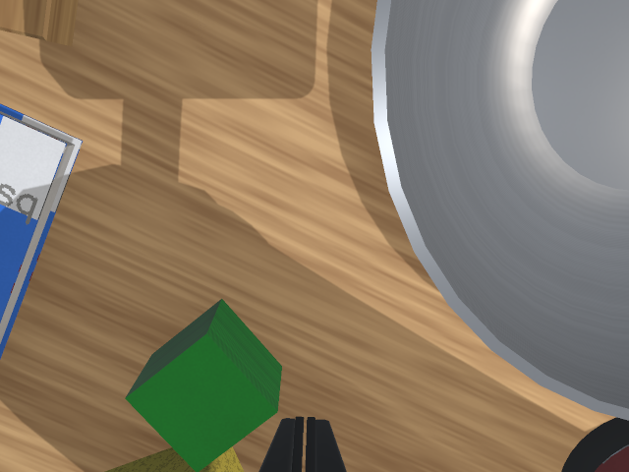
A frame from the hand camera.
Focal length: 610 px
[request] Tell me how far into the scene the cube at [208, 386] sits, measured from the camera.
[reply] The camera is 176 mm from the cube at [208, 386].
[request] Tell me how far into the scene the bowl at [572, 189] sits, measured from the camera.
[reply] The camera is 192 mm from the bowl at [572, 189].
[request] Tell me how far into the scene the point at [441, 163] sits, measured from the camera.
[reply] The camera is 171 mm from the point at [441, 163].
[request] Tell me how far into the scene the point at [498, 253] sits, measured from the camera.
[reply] The camera is 178 mm from the point at [498, 253].
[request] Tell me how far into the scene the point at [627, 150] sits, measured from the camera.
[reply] The camera is 190 mm from the point at [627, 150].
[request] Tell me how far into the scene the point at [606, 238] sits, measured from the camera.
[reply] The camera is 193 mm from the point at [606, 238].
